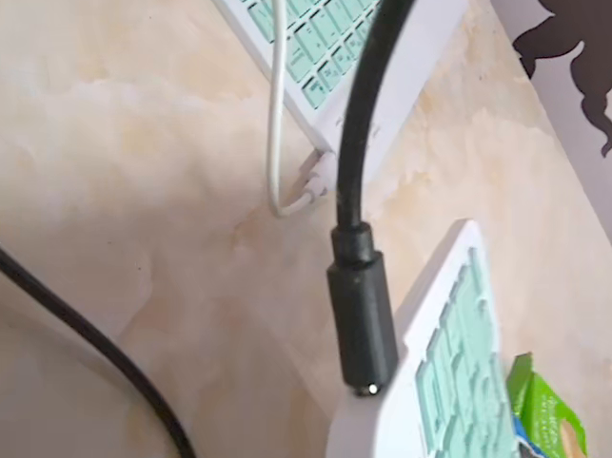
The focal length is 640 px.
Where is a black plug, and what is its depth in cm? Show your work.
Pixel: (359, 276)
Opposite edges: (350, 227), (374, 394)
Size in pixels = √((374 − 350)² + (394 − 227)²) = 169 px
True size ≈ 2.2 cm
Depth = focal length × true size / size in pixels = 640 × 2.2 / 169 = 8.3 cm
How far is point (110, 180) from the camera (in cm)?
17.3
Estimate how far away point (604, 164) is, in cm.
63.6
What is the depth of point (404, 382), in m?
0.096
